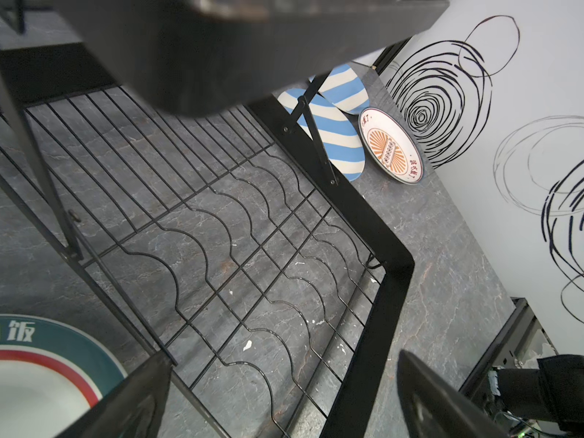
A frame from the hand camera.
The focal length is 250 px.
what depth is point x=148, y=291 at
22.4 centimeters
Need the closer of point x=225, y=348 and point x=477, y=46 to the camera.
point x=225, y=348
How far back from the lens is point x=84, y=99?
26.3 centimeters
